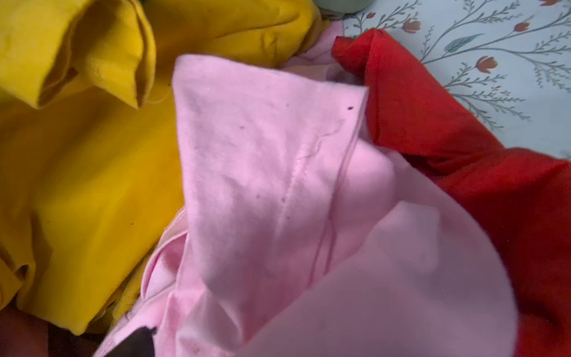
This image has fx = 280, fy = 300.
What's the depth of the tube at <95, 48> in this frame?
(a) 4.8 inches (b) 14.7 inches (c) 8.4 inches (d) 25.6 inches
(a) 4.8 inches

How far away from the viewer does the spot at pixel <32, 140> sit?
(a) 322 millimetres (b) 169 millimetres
(b) 169 millimetres

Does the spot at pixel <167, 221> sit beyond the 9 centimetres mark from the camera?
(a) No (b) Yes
(b) Yes

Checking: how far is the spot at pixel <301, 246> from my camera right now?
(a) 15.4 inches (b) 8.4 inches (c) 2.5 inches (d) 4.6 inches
(d) 4.6 inches

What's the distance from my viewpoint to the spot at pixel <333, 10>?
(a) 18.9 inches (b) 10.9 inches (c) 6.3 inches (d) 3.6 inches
(b) 10.9 inches

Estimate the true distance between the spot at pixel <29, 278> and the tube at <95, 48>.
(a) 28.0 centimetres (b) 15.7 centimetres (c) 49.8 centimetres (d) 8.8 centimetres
(b) 15.7 centimetres

